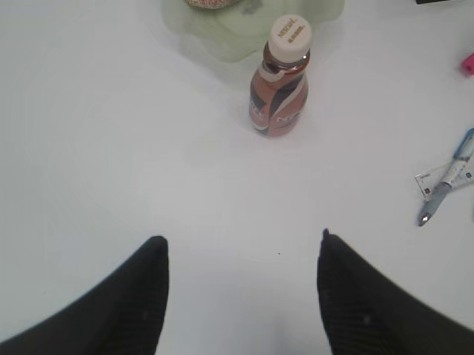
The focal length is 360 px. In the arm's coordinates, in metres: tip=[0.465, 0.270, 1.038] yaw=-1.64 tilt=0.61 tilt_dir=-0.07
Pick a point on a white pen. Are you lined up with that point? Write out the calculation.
White pen: at (461, 155)
Spot straight below the gripper: (239, 258)
Gap right in the image: about 0.243 m
Gap up in the image: about 0.113 m
Image right, in the arm's axes = (cos(yaw), sin(yaw)) = (cos(-1.64), sin(-1.64)) = (-0.069, -0.998)
Image up, in the arm's axes = (-sin(yaw), cos(yaw)) = (0.998, -0.069)
Move = gap right * image right + gap up * image up = 0.243 * (-0.069, -0.998) + 0.113 * (0.998, -0.069) = (0.096, -0.250) m
Target = tip + move = (0.465, 0.270) + (0.096, -0.250) = (0.561, 0.020) m
Length of the move = sqrt(0.096^2 + (-0.250)^2) = 0.268 m
Lined up (within 0.02 m)? 0.268 >= 0.02, so no
